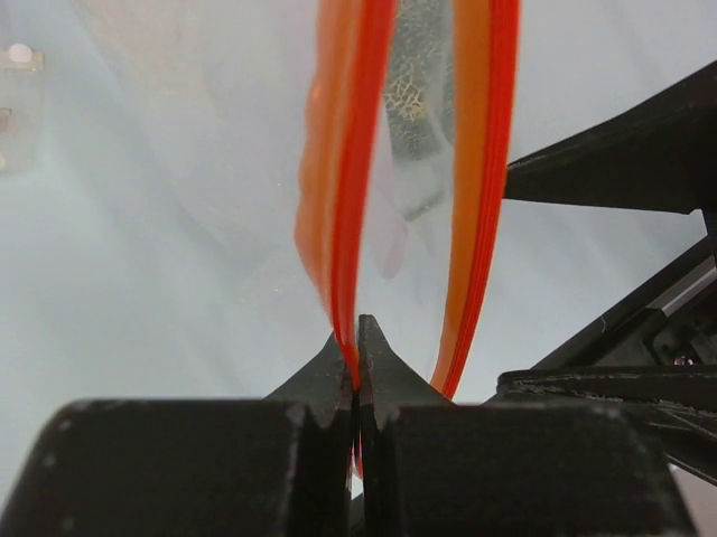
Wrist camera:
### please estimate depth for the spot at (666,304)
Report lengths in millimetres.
407

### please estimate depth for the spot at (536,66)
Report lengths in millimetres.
388

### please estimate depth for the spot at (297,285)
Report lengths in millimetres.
360

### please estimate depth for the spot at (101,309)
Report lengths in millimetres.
341

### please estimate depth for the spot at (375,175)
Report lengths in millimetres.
369

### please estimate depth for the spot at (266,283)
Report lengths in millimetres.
357

